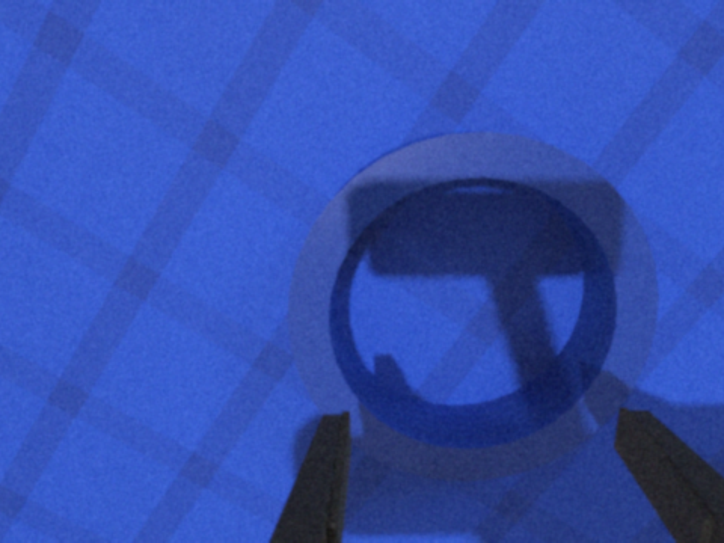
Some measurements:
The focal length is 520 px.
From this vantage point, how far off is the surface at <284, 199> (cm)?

About 15.3 centimetres

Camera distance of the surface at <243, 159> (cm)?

About 15.0 centimetres

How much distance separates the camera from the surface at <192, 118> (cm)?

About 14.8 centimetres

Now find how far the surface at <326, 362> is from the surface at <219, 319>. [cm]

About 4.3 centimetres

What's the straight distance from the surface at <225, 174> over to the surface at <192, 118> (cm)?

About 1.7 centimetres

